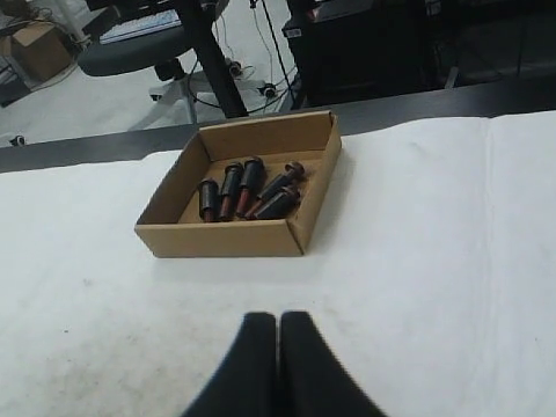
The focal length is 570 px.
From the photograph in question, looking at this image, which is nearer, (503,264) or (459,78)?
(503,264)

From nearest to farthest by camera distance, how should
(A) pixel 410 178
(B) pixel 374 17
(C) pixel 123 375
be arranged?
(C) pixel 123 375
(A) pixel 410 178
(B) pixel 374 17

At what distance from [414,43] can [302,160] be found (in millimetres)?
1302

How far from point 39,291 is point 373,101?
388mm

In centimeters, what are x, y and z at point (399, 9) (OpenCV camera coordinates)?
(35.4, -58.1, 166.2)

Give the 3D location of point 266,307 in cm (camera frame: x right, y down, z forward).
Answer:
(-0.8, 7.5, 43.6)

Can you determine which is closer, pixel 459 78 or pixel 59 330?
pixel 59 330

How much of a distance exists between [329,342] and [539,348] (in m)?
0.130

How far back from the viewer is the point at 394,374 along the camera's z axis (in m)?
0.358

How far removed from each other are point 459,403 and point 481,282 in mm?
90

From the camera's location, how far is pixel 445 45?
2.001 metres

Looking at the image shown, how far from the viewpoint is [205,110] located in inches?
92.36

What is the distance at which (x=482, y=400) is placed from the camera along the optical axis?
32.8 centimetres

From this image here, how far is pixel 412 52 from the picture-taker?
174.8 centimetres

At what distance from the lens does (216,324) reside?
440mm

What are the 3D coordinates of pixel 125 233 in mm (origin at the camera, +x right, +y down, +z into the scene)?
(-153, 25, 574)

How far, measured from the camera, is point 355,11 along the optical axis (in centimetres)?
173.4

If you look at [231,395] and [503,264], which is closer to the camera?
[231,395]

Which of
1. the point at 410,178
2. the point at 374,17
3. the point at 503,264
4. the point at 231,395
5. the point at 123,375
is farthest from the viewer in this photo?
the point at 374,17

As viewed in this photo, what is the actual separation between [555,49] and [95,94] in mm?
2114

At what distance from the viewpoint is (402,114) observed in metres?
0.575

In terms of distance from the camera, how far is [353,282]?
42.6 centimetres

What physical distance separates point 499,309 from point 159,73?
1987 mm
